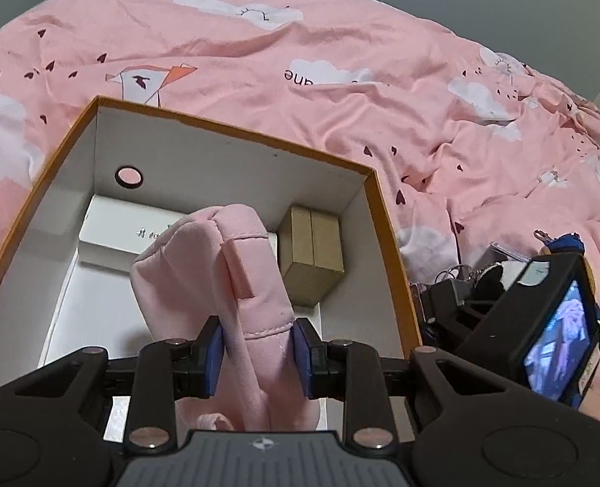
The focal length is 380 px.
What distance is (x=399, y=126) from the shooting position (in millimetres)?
464

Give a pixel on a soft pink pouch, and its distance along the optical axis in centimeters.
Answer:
(220,272), 13.7 centimeters

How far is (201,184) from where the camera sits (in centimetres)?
28.9

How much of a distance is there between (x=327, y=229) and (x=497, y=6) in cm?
192.4

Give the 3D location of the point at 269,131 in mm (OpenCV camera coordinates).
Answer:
(-32, -121, 403)

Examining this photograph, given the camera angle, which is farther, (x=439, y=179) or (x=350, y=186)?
(x=439, y=179)

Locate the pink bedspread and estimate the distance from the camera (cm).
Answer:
[261, 63], 49.8 cm

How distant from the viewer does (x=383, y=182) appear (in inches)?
14.49

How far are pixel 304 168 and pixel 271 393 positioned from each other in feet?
0.61

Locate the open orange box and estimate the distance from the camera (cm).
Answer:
(383, 223), 25.6 cm

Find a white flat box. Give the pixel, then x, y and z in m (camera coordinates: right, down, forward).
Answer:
(118, 234), at (-0.135, -0.007, 0.263)

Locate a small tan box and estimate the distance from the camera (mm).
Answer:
(310,257), 284 mm

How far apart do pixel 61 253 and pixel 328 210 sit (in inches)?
8.28

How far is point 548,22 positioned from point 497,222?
6.370 ft

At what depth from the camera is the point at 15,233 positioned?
0.14 m

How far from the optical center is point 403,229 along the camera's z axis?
1.159 ft

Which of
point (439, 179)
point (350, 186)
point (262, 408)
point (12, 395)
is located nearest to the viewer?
point (12, 395)

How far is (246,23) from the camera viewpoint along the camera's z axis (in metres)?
0.51

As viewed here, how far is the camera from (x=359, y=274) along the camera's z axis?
0.885ft

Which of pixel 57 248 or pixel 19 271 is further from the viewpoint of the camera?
pixel 57 248

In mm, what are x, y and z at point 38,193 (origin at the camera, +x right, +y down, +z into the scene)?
(-137, -26, 167)

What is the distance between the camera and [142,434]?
0.195ft
